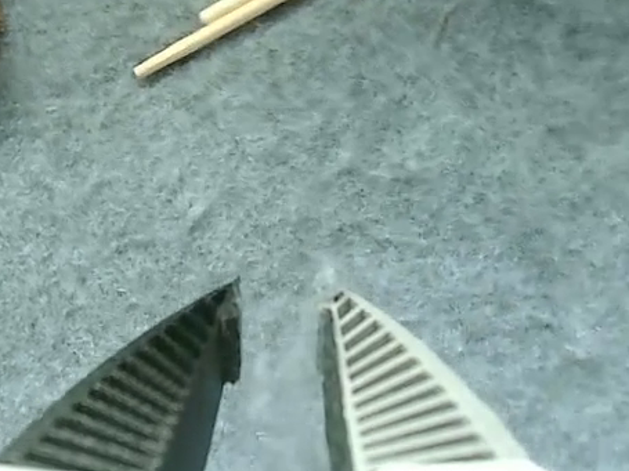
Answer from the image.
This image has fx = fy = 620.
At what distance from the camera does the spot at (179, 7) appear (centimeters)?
approximately 22.1 cm
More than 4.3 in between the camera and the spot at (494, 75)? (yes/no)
yes
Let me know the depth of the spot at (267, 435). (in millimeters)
approximately 220 mm
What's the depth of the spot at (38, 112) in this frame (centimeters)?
approximately 23.0 cm
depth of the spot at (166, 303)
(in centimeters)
approximately 22.4 cm
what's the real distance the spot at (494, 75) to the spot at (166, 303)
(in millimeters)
approximately 136 mm
